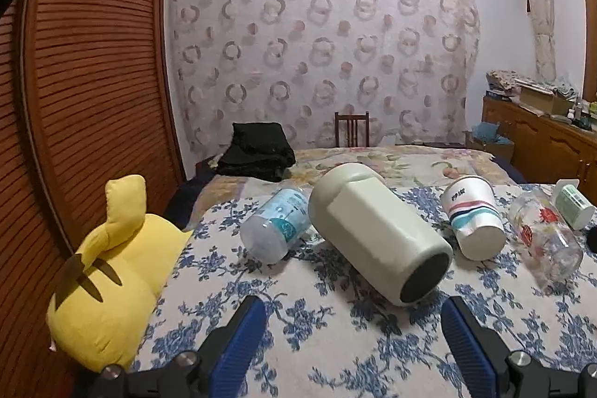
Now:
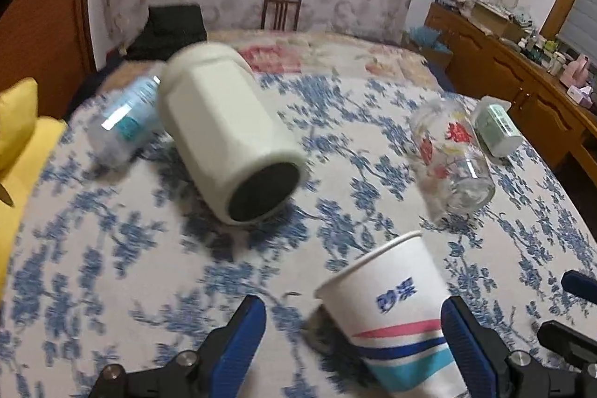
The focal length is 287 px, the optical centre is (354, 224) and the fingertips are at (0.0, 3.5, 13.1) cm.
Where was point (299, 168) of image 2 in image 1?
[449, 258]
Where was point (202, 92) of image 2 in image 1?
[365, 202]
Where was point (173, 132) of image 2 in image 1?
[336, 235]
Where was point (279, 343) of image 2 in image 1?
[447, 389]
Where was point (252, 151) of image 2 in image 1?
[420, 245]
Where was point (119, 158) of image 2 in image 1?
[277, 255]
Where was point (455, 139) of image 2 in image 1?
[547, 221]
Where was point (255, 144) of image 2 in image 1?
[421, 240]
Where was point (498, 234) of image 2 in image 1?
[591, 290]
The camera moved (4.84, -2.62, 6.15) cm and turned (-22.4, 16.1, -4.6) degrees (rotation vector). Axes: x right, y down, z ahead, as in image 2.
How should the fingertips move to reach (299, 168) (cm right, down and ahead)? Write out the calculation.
In image 1: (449, 258)
Lens distortion: too large to triangulate
Estimated depth ~ 17.7 cm
Right of the camera ~ -3.5 cm
Down from the camera ~ -3.6 cm
From the fingertips = (right, down, depth) - fingertips = (-3.5, -3.6, 17.7) - (0.0, 3.5, 13.1) = (-3.5, -7.1, 4.6) cm
Between the fingers? no
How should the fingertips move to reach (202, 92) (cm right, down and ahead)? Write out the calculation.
In image 1: (365, 202)
Lens distortion: too large to triangulate
Estimated depth ~ 15.5 cm
Right of the camera ~ -10.0 cm
Down from the camera ~ -8.7 cm
From the fingertips = (right, down, depth) - fingertips = (-10.0, -8.7, 15.5) - (0.0, 3.5, 13.1) = (-10.0, -12.2, 2.4) cm
Between the fingers? no
